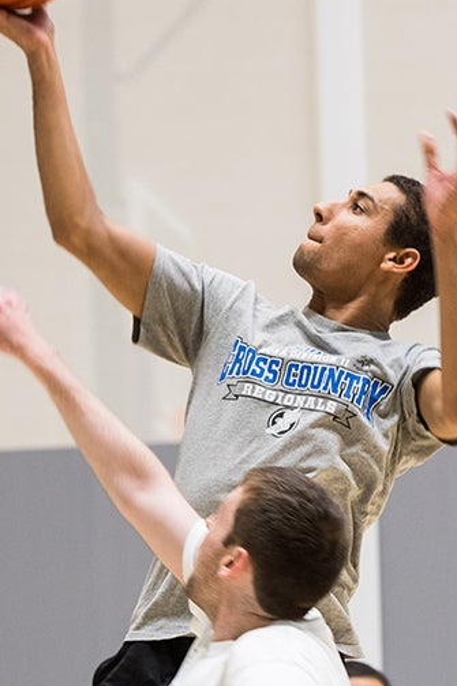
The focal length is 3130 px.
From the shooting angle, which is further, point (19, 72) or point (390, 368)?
point (19, 72)

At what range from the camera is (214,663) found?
182 inches

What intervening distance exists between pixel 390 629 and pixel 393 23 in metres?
2.27

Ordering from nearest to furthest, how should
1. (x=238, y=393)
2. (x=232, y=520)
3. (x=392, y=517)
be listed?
(x=232, y=520) < (x=238, y=393) < (x=392, y=517)

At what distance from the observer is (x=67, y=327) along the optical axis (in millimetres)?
11123

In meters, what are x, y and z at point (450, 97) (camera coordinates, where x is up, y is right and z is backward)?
(0.90, 0.81, -11.44)

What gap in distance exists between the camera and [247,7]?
11.5 m

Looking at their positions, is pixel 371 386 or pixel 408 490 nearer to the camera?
pixel 371 386

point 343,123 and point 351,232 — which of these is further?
point 343,123

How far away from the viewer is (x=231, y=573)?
4.74 m

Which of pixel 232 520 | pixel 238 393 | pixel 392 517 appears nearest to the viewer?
pixel 232 520

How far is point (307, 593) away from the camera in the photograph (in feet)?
15.3

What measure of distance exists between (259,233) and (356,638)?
5.31 meters

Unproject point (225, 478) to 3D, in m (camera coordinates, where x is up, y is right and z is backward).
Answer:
(-0.25, -0.01, -5.83)

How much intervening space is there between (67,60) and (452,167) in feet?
4.74

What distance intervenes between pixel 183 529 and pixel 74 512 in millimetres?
5873

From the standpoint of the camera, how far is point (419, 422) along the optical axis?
6135 mm

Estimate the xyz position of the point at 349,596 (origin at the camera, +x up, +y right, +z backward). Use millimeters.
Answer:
(-495, 237, -6109)

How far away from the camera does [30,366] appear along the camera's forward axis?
4.93m

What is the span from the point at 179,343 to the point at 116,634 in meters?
4.46

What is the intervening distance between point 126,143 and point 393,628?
6.67ft

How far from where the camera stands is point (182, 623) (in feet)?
19.2

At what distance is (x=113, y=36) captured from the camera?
11454mm
